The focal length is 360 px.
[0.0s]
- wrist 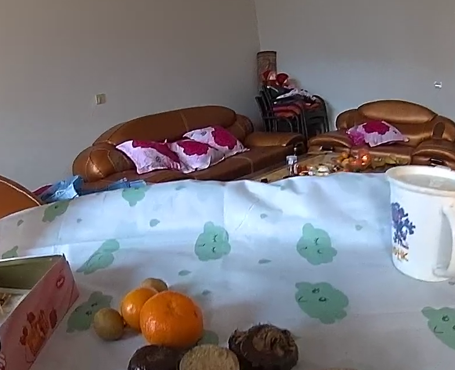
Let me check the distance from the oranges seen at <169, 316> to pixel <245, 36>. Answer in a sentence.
I'd say 4.71 m.

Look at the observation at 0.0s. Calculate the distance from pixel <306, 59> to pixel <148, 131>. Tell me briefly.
Straight line: 2.43 m.

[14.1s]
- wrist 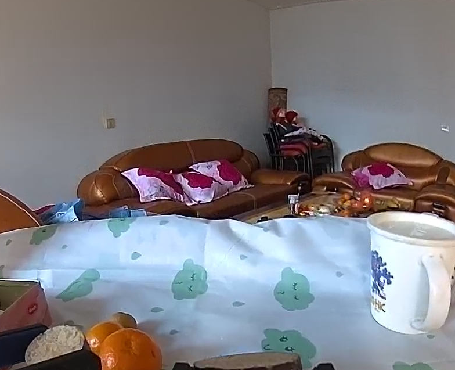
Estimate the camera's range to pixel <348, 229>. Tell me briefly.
Roughly 0.42 m from the viewpoint.

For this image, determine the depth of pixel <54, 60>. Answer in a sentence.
It's roughly 2.58 m from the lens.

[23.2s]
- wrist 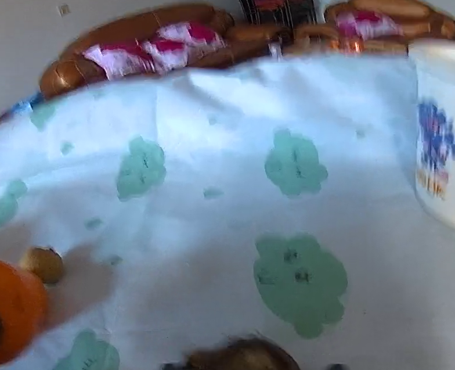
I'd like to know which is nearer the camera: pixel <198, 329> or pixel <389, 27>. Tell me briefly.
Pixel <198, 329>, I think.

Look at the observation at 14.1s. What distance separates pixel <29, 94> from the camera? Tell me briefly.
Looks like 2.43 m.

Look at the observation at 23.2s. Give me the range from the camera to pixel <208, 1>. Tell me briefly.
Around 3.60 m.

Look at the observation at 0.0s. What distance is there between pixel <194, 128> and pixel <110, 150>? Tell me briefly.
About 0.96 m apart.

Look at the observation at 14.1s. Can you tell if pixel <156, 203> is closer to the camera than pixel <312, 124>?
Yes

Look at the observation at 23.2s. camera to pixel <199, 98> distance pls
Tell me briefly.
Maybe 0.30 m.

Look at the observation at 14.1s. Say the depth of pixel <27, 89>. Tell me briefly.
2.42 m or so.

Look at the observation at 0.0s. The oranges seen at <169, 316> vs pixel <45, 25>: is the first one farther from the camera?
No

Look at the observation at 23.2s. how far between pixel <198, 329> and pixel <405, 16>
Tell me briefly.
About 3.68 m apart.

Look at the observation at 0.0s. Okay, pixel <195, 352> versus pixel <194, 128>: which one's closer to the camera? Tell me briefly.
pixel <195, 352>

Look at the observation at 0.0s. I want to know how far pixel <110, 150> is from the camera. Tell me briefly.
Roughly 2.67 m.

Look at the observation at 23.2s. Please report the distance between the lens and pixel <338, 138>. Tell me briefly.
Somewhere near 0.26 m.

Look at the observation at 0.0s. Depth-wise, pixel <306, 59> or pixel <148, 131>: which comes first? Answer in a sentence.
Pixel <148, 131> is nearer.

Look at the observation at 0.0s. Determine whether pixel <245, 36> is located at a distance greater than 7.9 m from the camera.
No

